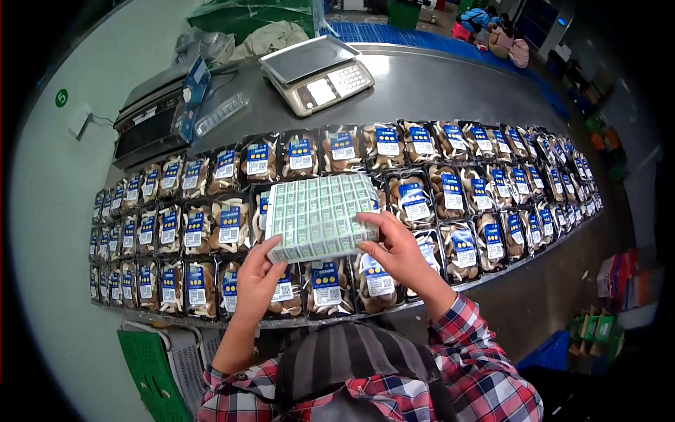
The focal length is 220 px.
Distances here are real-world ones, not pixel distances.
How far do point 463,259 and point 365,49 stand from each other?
95.5cm

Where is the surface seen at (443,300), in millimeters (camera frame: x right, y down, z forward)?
(154, 134, 280)

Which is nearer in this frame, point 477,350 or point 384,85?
point 477,350

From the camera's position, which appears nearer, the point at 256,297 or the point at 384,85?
the point at 256,297

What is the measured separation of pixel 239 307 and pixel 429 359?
0.27 meters

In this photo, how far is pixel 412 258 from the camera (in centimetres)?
28.0

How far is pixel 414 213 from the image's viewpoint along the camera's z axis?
1.709ft

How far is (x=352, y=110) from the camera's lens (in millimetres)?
689

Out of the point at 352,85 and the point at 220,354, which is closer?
the point at 220,354

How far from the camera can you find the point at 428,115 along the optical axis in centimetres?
66.0

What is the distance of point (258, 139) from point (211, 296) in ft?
1.54

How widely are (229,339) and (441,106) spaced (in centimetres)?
91.8

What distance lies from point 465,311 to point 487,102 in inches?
37.68

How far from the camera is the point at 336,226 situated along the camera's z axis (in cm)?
31.4

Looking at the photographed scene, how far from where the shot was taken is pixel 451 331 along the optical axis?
273 mm

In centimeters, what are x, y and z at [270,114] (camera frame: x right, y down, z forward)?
(-25.2, -34.4, 68.3)

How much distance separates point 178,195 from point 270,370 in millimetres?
606

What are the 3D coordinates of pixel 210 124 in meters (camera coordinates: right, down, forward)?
(-0.508, -0.336, 0.675)

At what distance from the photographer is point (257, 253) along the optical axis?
286mm

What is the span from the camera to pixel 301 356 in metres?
0.23

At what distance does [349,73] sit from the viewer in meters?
0.68
